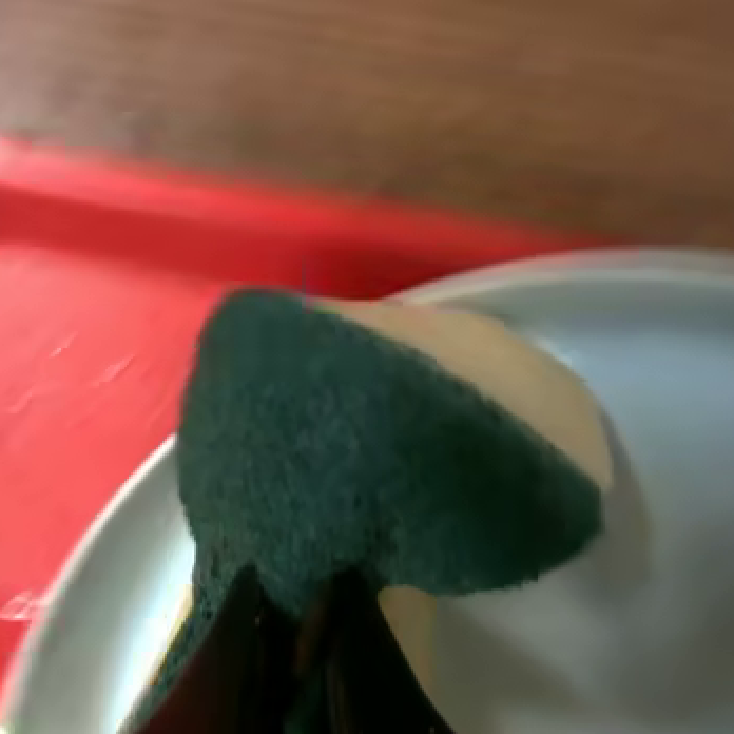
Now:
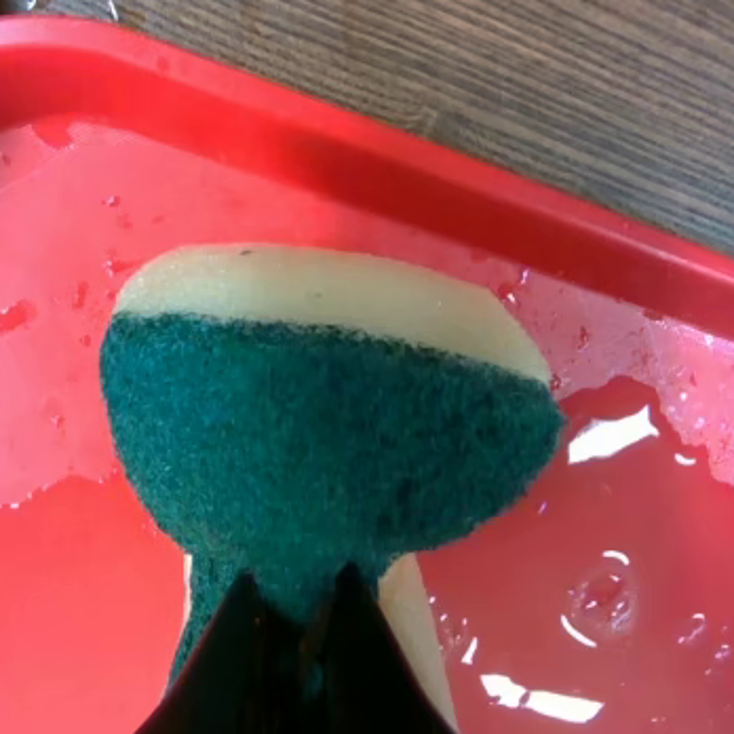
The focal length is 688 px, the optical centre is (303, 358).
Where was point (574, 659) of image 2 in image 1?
out of view
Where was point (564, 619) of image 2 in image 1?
out of view
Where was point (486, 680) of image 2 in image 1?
out of view
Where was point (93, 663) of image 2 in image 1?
out of view
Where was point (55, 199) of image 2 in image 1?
out of view
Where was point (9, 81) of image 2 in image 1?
out of view
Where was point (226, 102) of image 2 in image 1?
[101, 194]
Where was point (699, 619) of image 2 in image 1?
out of view
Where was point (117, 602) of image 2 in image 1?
out of view
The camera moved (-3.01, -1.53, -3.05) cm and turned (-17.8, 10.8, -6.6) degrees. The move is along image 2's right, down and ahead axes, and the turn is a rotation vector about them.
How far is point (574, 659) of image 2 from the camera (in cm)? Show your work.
Match in image 1: out of view, so can't triangulate
Depth ~ 18.2 cm
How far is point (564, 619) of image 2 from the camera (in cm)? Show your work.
Match in image 1: out of view, so can't triangulate
Depth ~ 17.7 cm
